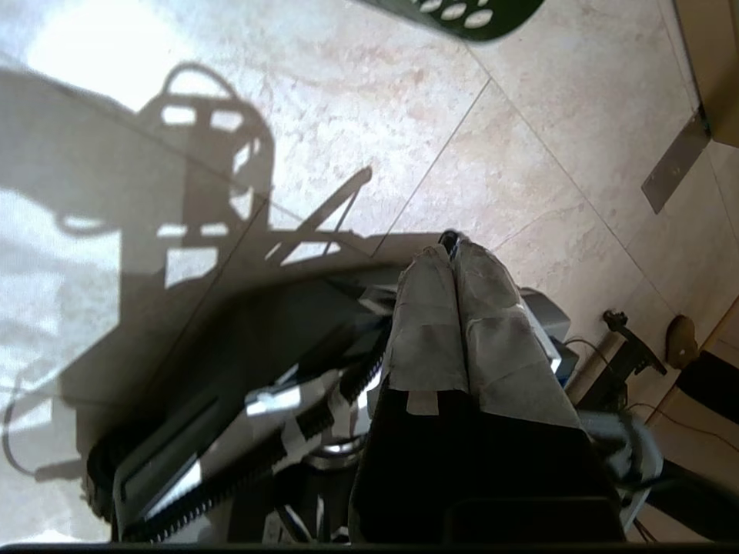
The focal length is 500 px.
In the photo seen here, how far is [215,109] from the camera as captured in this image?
604 millimetres

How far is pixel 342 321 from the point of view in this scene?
0.65m

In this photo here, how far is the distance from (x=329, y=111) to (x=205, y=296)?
0.30m

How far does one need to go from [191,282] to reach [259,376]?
198 millimetres

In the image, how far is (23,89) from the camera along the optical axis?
51.2 centimetres

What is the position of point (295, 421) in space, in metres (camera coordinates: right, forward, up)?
(-0.077, 0.527, -0.151)

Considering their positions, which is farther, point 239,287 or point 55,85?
point 239,287

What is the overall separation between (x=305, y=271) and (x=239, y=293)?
0.10 meters

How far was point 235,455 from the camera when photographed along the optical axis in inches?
20.05

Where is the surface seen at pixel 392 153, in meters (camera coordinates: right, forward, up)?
(0.036, 0.746, 0.186)

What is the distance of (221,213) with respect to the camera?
659mm

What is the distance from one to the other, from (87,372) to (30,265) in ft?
0.52

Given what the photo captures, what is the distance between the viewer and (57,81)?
1.710ft

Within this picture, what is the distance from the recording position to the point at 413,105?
729 mm

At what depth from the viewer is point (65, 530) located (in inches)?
28.97

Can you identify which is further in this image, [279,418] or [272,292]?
[272,292]

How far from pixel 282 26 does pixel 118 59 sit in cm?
18.6

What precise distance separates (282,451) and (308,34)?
0.49m

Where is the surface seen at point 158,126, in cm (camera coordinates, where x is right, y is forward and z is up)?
(-23.9, 58.1, 17.1)

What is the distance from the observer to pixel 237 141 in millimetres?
631
